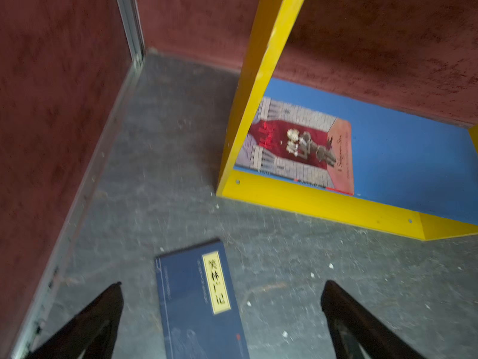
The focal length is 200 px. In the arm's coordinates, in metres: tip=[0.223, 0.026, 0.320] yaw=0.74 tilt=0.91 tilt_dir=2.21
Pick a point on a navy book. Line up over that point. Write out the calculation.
Navy book: pixel (203, 333)
Spot straight below the gripper: (198, 284)
Gap right in the image ≈ 0.012 m
Gap up in the image ≈ -0.069 m
Image right, in the arm's axes = (cos(yaw), sin(yaw)) = (cos(0.74), sin(0.74)) = (0.738, 0.674)
Image up, in the arm's axes = (-sin(yaw), cos(yaw)) = (-0.674, 0.738)
Move = gap right × image right + gap up × image up = 0.012 × (0.738, 0.674) + (-0.069) × (-0.674, 0.738) = (0.055, -0.043) m
Target = tip + move = (0.223, 0.026) + (0.055, -0.043) = (0.278, -0.017) m
Distance to move = √(0.055² + (-0.043)²) = 0.070 m
Lined up before moving (within 0.02 m)? 0.070 ≥ 0.02, so no
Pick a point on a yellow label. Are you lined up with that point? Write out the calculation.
Yellow label: pixel (213, 271)
Spot straight below the gripper: (198, 284)
Gap right in the image ≈ 0.027 m
Gap up in the image ≈ 0.021 m
Image right, in the arm's axes = (cos(yaw), sin(yaw)) = (cos(0.74), sin(0.74)) = (0.738, 0.674)
Image up, in the arm's axes = (-sin(yaw), cos(yaw)) = (-0.674, 0.738)
Move = gap right × image right + gap up × image up = 0.027 × (0.738, 0.674) + 0.021 × (-0.674, 0.738) = (0.006, 0.034) m
Target = tip + move = (0.223, 0.026) + (0.006, 0.034) = (0.229, 0.060) m
Distance to move = √(0.006² + 0.034²) = 0.035 m
Lined up (within 0.02 m)? 0.035 ≥ 0.02, so no
